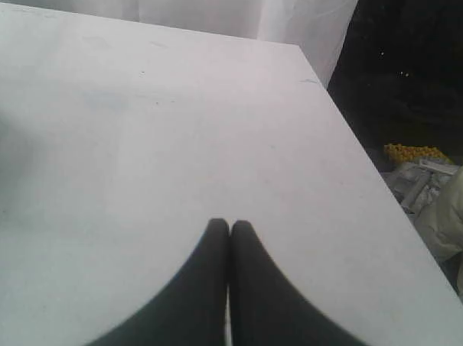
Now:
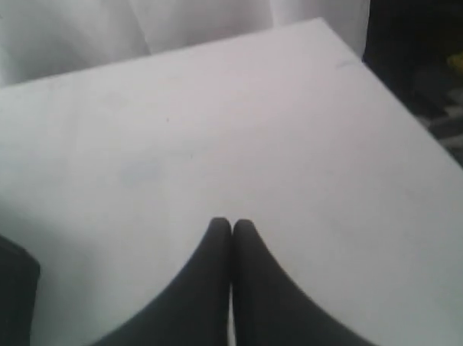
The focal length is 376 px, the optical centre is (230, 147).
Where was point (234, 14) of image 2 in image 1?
[226, 16]
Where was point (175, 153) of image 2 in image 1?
[143, 96]
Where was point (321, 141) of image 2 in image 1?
[275, 122]
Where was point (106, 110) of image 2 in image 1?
[85, 48]
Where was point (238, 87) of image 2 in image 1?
[213, 68]
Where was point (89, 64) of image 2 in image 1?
[78, 12]
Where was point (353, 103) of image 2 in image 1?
[308, 106]
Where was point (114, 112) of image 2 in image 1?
[92, 52]
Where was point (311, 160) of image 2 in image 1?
[263, 132]
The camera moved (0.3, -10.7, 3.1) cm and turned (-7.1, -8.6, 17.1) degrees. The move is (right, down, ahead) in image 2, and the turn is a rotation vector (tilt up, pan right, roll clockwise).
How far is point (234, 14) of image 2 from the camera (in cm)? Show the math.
In image 1: (226, 16)
Lens distortion: small
With the camera's turn undone = (226, 16) rotated by (7.1, 8.6, -17.1) degrees = (235, -40)
Shift in y = -40 - 14 = -54 px
Pixels from centre = -40 - 147 = -187 px
Depth = (focal length × move down - pixels from centre × move ahead) / shift = (376 × (-10.7) - (-187) × 3.1) / (-54) = (-4023.2 - (-579.7)) / (-54) = -3443.5 / (-54) = 63.8 cm
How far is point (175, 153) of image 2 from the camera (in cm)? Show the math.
In image 1: (143, 96)
Lens distortion: small
With the camera's turn undone = (143, 96) rotated by (7.1, 8.6, -17.1) degrees = (181, 70)
Shift in y = 70 - 153 = -83 px
Pixels from centre = 70 - 147 = -77 px
Depth = (focal length × move down - pixels from centre × move ahead) / shift = (376 × (-10.7) - (-77) × 3.1) / (-83) = (-4023.2 - (-238.7)) / (-83) = -3784.5 / (-83) = 45.6 cm
